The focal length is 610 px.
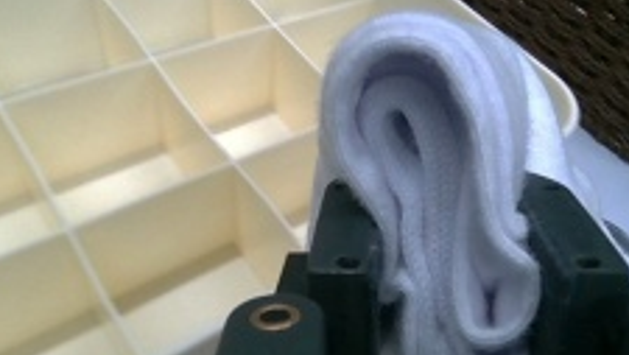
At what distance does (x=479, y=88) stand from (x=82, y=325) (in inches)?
7.29

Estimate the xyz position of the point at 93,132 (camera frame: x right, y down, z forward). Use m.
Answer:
(-0.088, -0.018, 0.257)

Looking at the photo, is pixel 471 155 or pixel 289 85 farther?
pixel 289 85

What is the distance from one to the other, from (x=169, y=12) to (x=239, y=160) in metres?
0.129

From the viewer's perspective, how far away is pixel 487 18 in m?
0.355

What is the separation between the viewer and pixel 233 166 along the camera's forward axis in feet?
0.713

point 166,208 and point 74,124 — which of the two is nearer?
point 166,208

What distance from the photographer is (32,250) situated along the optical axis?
0.189 metres

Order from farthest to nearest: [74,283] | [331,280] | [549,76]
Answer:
[549,76], [74,283], [331,280]

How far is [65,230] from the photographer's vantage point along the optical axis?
0.631 feet

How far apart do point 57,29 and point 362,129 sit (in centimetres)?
23.9

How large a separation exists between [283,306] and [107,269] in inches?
6.26

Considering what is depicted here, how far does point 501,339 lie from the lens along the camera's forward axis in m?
0.081

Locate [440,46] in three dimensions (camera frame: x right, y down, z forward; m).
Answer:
(0.018, -0.018, 0.084)

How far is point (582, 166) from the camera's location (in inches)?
12.13

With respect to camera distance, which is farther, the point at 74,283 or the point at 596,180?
the point at 596,180

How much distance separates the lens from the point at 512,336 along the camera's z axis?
0.264 ft

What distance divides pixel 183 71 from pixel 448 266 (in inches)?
7.83

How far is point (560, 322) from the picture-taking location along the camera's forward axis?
0.235 feet

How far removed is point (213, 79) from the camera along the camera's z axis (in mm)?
276

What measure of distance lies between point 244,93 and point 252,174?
0.075m

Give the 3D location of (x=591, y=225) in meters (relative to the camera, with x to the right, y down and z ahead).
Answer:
(0.038, 0.007, 0.081)

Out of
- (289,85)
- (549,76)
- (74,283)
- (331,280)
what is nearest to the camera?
(331,280)
